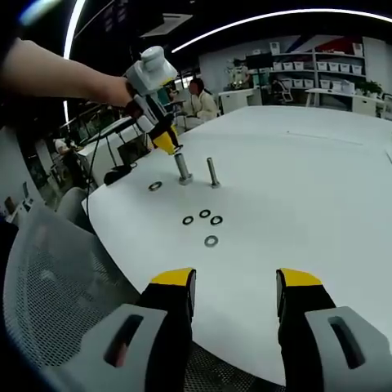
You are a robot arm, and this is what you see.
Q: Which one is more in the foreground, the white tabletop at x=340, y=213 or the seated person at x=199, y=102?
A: white tabletop
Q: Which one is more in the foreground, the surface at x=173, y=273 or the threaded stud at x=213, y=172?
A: surface at x=173, y=273
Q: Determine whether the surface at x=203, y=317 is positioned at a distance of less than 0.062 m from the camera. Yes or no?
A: No.
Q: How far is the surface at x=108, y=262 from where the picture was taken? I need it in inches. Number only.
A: 10.3
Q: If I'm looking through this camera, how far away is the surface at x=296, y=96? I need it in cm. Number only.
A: 348.3
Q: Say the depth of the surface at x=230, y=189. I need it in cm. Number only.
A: 31.3
